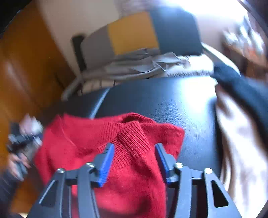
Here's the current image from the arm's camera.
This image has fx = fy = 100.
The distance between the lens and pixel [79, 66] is 995 mm.
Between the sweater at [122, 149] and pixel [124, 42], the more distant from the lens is pixel [124, 42].
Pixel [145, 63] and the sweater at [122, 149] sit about 640 mm from each other.
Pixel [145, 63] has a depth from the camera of 640 mm.
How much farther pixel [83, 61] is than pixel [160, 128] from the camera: 740 mm.
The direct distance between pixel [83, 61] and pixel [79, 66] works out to 120 mm.
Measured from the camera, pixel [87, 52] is 816 mm away.
